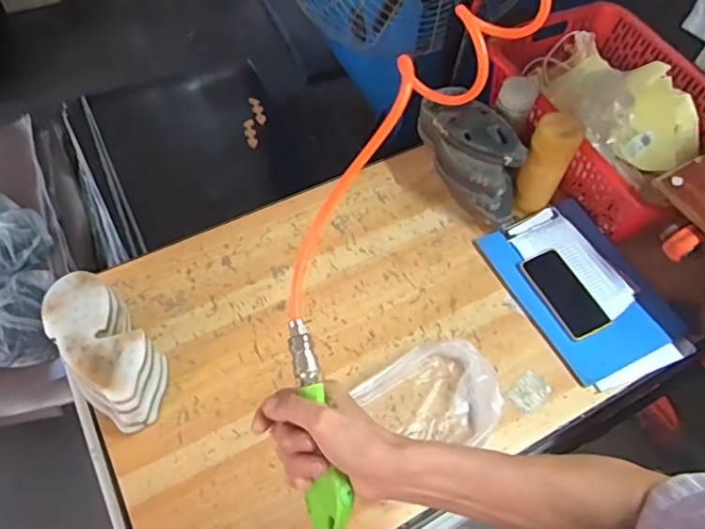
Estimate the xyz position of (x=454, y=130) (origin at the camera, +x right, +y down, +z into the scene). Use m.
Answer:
(0.180, -0.239, 1.016)

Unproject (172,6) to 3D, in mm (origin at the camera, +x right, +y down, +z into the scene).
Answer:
(-828, -1187, 2577)

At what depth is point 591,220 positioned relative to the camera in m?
1.113

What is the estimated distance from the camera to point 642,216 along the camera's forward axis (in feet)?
3.189

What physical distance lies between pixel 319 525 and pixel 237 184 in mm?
1372

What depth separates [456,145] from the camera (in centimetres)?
100.9

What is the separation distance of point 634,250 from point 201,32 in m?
2.164

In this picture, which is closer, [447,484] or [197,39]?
[447,484]

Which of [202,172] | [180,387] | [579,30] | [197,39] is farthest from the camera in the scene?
[197,39]

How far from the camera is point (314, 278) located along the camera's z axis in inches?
39.94

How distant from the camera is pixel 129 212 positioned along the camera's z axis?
5.358 feet

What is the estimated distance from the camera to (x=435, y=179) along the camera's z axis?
114.6 centimetres

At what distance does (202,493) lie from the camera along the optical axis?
2.651ft

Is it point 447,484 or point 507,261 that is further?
point 507,261

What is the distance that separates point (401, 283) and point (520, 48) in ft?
2.002

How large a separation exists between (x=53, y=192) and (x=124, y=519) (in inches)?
49.06

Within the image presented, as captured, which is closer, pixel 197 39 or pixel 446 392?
pixel 446 392

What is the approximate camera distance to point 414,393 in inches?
35.44

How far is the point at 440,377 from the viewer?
93.1 centimetres

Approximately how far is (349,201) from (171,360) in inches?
17.73

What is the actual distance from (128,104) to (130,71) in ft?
1.739

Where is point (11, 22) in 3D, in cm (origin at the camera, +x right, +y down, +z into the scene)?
(-143.6, -102.1, 234.0)

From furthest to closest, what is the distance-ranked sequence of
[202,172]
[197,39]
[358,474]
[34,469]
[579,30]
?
[197,39]
[202,172]
[34,469]
[579,30]
[358,474]
